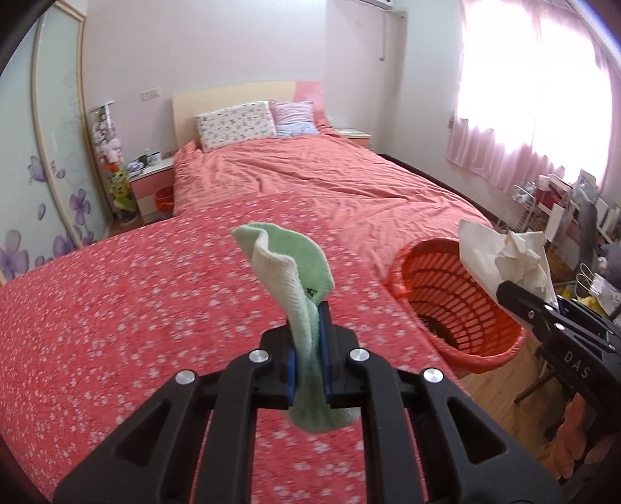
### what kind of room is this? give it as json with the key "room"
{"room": "bedroom"}

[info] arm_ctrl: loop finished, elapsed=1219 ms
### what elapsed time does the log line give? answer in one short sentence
the elapsed time was 1219 ms.

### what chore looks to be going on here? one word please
laundry

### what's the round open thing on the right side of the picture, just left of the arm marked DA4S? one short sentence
it's a red plastic basket with holes in its sides.

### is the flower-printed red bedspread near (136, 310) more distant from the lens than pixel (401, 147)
no

